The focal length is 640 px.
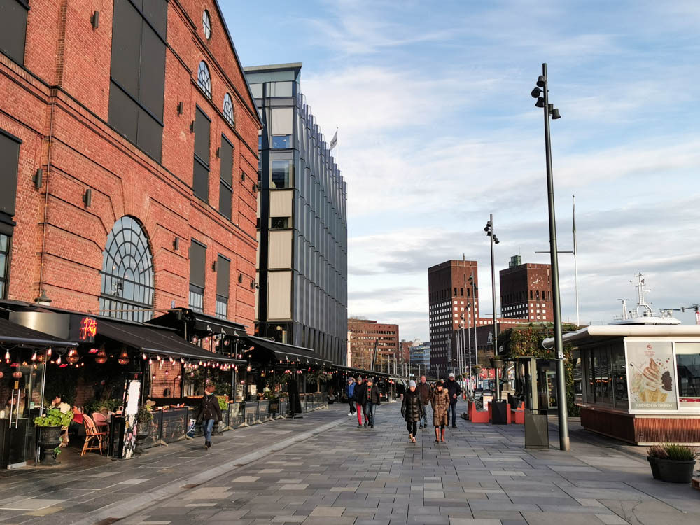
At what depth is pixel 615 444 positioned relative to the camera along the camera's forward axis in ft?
56.3

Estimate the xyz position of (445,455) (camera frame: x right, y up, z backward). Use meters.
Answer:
(2.27, -4.59, -15.28)

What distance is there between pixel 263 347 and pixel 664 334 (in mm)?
16336

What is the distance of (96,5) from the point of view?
1884 centimetres

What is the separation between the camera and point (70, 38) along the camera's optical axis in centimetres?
1738

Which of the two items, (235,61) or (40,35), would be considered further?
(235,61)

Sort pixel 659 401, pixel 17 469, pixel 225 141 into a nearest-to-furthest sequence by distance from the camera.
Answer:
pixel 17 469, pixel 659 401, pixel 225 141

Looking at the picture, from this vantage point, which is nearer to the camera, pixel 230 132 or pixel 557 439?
pixel 557 439

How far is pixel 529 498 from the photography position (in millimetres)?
9656

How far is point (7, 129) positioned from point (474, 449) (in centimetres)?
1382

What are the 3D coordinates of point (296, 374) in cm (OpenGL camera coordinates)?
(-289, -603, -3466)

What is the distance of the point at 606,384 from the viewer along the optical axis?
61.3 feet

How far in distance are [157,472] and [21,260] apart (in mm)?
6438

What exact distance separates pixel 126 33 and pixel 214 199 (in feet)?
31.9

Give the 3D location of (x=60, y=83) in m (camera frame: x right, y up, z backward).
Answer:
(-7.61, 4.70, -16.88)

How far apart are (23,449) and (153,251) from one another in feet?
35.2

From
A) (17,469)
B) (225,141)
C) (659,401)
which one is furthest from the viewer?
(225,141)

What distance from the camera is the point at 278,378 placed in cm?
3878

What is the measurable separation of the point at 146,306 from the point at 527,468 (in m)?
14.4

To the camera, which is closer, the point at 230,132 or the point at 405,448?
the point at 405,448

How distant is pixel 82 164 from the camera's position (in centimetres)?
1789

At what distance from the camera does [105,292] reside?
19.5 m

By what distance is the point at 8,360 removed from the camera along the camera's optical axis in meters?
12.5
